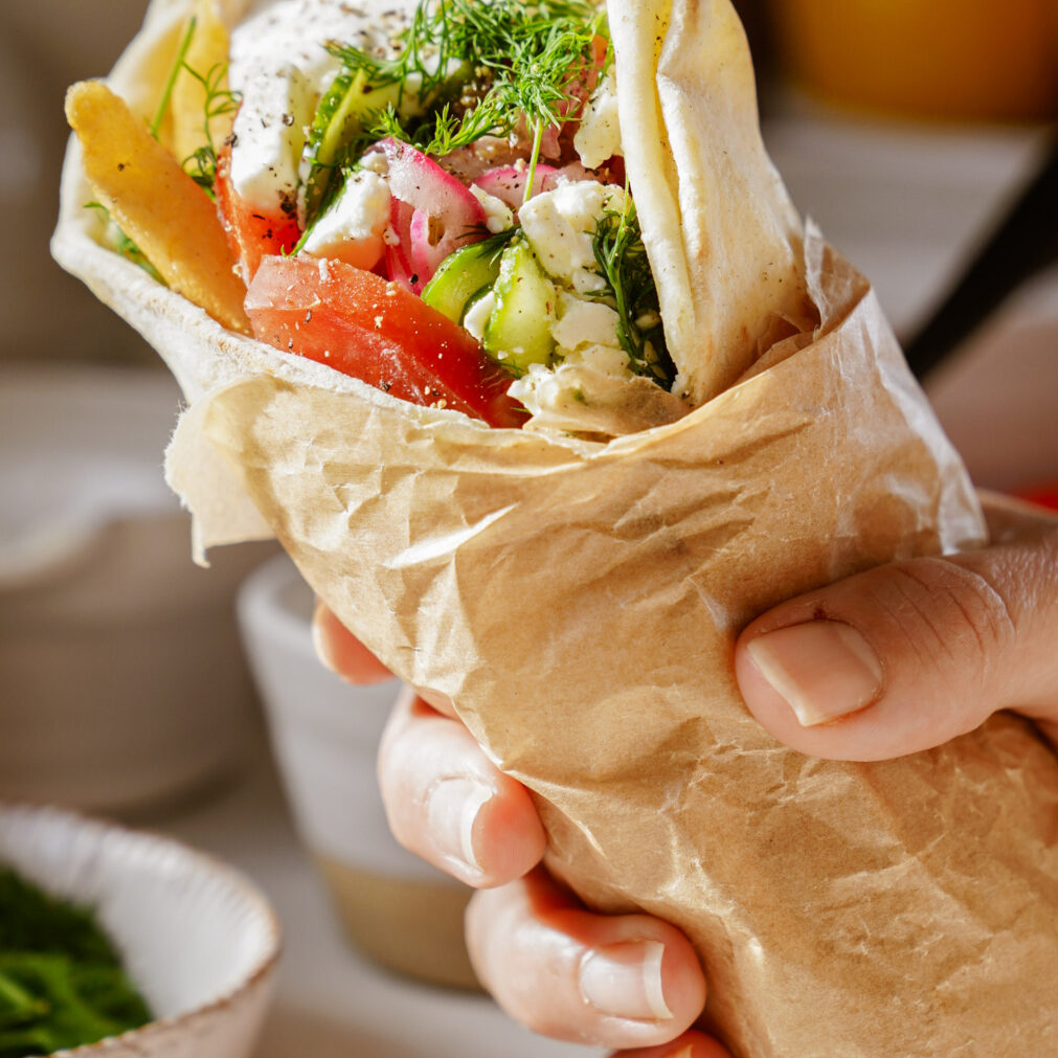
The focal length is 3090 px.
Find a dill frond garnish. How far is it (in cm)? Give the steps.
Position in the image: (459, 74)
Edge pixels: (301, 153), (598, 8)
Size in the image = √((598 - 301)² + (153 - 8)²) = 331 px
True size ≈ 4.6 cm
Distance from the camera = focal length · true size / size in the image = 3090 · 4.6 / 331 = 42.9 cm
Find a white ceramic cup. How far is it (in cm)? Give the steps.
Position in the image: (346, 788)
Edge pixels: (256, 571), (428, 978)
Size in the image = √((428 - 256)² + (978 - 571)²) = 442 px
True size ≈ 7.7 cm
Distance from the camera = focal length · true size / size in the image = 3090 · 7.7 / 442 = 53.8 cm
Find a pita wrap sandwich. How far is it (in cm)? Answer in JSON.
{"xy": [620, 497], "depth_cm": 41.0}
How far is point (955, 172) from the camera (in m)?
0.764
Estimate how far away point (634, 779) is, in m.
0.431
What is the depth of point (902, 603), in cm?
43.0
